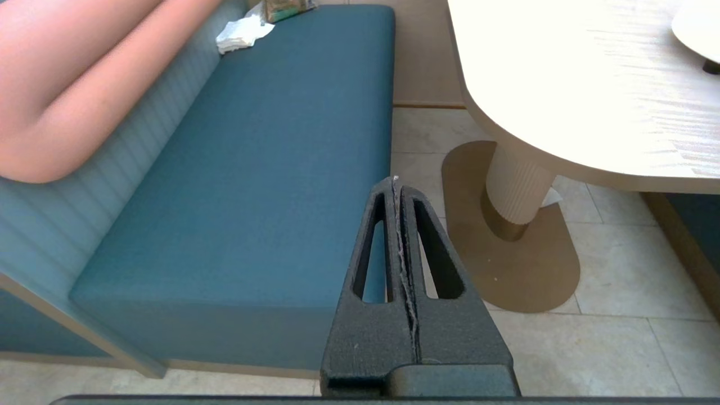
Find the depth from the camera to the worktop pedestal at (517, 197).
105.4 centimeters

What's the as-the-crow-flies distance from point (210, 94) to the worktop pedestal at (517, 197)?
88.5 centimeters

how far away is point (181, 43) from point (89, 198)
38.1 centimeters

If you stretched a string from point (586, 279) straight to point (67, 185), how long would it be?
130.1 centimeters

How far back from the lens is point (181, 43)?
78.4 centimeters

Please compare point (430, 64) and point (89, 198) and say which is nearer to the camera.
Point (89, 198)

